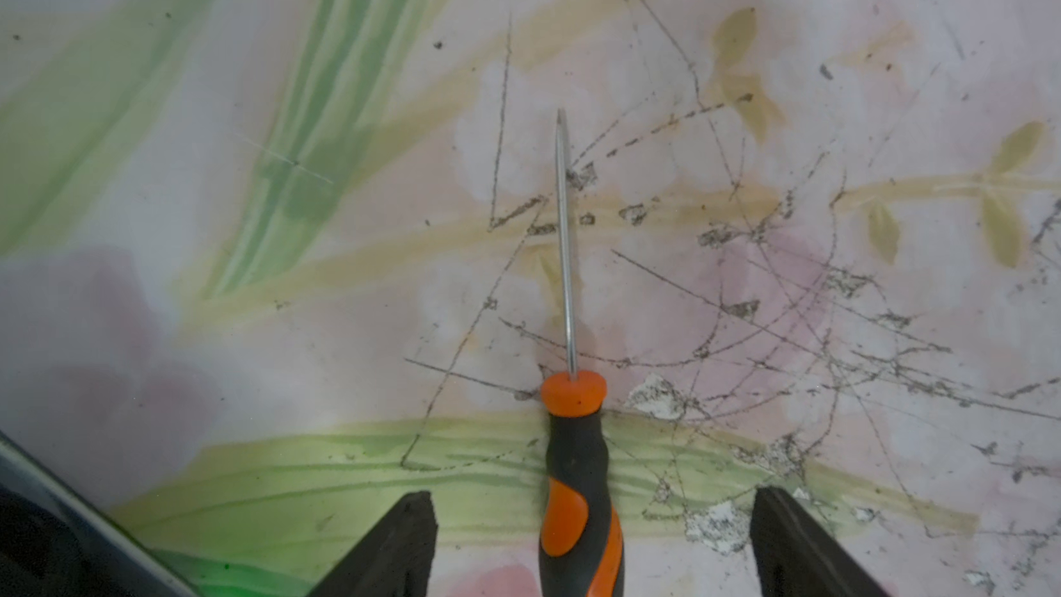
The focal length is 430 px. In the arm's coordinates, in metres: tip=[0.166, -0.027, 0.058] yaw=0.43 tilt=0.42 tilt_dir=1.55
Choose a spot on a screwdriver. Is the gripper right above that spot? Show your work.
Screwdriver: pixel (580, 535)
Going straight down, the gripper lands at: (574, 451)
Offset right in the image ~ 0.001 m
Offset up in the image ~ -0.022 m
Image right, in the arm's axes = (cos(yaw), sin(yaw)) = (cos(0.43), sin(0.43)) = (0.909, 0.417)
Image up, in the arm's axes = (-sin(yaw), cos(yaw)) = (-0.417, 0.909)
Move = offset right * image right + offset up * image up = 0.001 * (0.909, 0.417) + (-0.022) * (-0.417, 0.909) = (0.010, -0.020) m
Goal = tip + move = (0.166, -0.027) + (0.010, -0.020) = (0.176, -0.047) m
Length of the move = sqrt(0.010**2 + (-0.020)**2) = 0.022 m
Lined up (within 0.02 m)? 0.022 >= 0.02, so no
